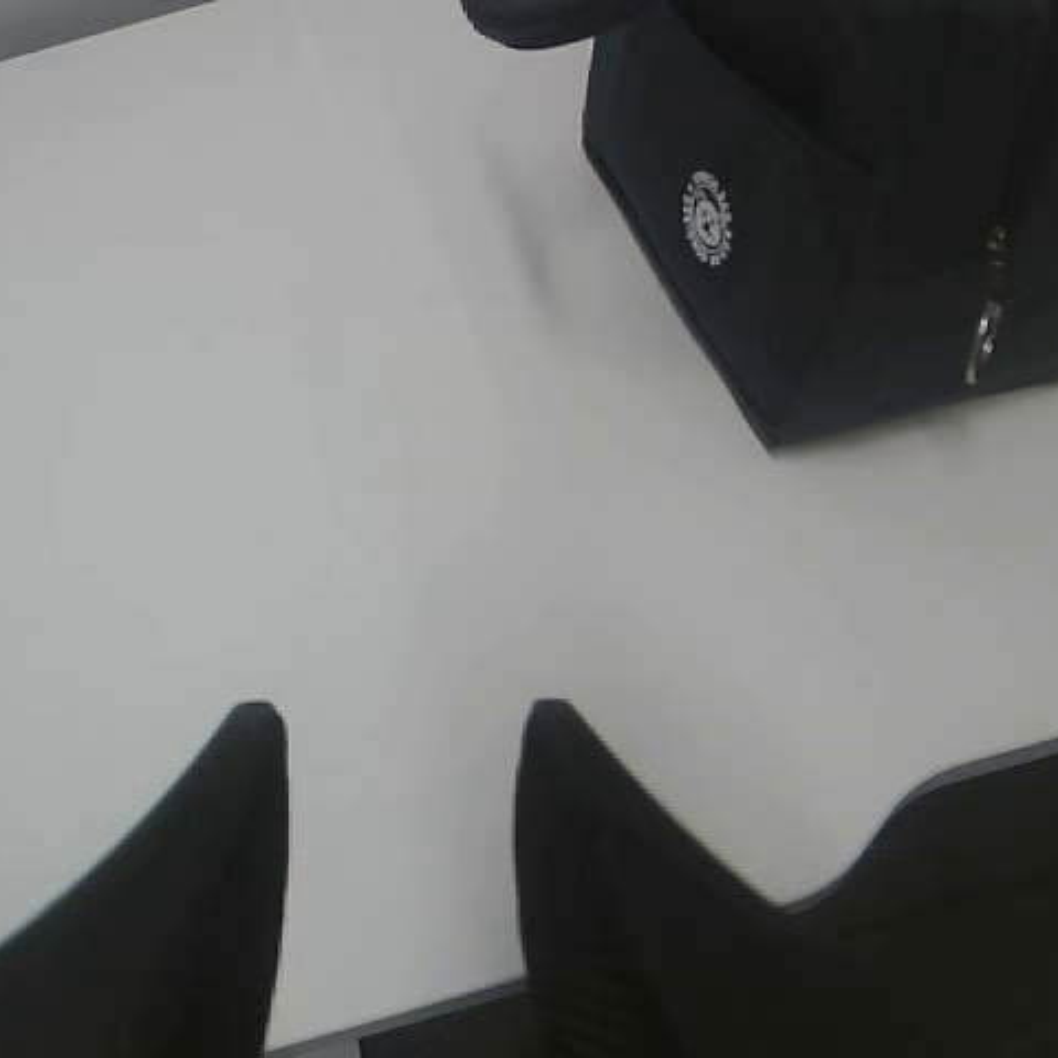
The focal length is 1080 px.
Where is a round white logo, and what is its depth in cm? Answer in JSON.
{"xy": [704, 199], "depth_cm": 41.9}
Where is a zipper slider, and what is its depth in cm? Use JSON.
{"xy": [988, 325], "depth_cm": 38.1}
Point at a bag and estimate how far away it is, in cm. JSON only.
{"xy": [847, 177], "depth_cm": 34.2}
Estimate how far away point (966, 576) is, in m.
0.37
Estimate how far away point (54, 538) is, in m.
0.46
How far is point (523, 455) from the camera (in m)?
0.44
